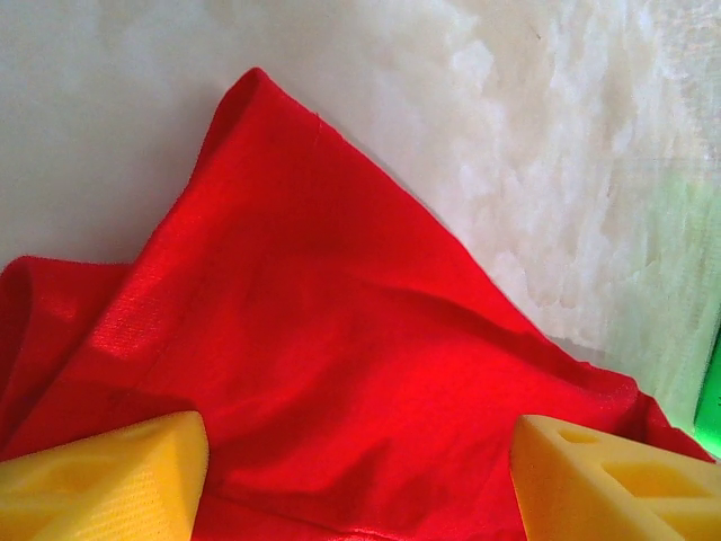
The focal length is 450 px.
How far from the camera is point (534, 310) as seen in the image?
7.61 inches

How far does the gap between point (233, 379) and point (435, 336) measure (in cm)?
6.7

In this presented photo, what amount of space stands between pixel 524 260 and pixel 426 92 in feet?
0.282

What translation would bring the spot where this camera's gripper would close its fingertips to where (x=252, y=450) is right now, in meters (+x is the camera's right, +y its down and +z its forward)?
(-0.024, 0.007, 0.009)

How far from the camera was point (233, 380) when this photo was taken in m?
0.096

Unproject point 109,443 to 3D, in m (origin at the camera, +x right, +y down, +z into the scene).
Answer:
(-0.042, 0.029, 0.076)

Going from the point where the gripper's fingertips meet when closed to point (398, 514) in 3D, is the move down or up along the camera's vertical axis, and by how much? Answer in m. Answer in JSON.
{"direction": "down", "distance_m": 0.046}

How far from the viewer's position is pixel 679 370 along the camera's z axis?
1.371 ft

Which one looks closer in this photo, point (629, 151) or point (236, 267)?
point (236, 267)

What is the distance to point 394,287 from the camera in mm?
123

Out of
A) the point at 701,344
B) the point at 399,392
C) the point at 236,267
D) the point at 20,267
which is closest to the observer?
the point at 20,267

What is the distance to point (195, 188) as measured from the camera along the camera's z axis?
8.4 centimetres

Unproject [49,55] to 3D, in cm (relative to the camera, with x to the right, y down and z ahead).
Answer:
(-4.7, -3.4, 6.8)

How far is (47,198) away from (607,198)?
238 mm

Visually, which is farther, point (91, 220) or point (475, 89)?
point (475, 89)

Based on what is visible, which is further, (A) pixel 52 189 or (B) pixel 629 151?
(B) pixel 629 151

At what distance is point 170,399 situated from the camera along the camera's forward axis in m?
0.086

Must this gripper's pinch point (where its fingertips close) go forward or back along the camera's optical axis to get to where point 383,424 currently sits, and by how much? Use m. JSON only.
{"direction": "forward", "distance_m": 0.039}

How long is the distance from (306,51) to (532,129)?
103 millimetres

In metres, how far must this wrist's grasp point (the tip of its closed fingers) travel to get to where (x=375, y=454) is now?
0.045

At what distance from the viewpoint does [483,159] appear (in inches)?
5.84

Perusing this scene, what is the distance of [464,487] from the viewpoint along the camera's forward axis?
0.171 meters

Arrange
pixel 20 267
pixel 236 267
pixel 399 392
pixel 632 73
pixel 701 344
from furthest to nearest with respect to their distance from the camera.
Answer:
1. pixel 701 344
2. pixel 632 73
3. pixel 399 392
4. pixel 236 267
5. pixel 20 267

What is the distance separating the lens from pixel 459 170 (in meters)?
0.141

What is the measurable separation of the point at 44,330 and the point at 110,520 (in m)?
0.032

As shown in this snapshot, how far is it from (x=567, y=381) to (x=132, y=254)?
19.4 cm

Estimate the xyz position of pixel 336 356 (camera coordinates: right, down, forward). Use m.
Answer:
(-0.004, 0.021, 0.115)
